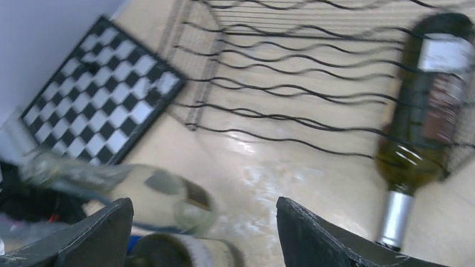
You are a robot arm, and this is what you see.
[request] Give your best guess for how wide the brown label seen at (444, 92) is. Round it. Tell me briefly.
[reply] Approximately 3 cm.
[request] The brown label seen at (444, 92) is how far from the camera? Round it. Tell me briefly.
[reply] Close to 34 cm.
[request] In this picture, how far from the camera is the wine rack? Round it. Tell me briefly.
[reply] Close to 51 cm.
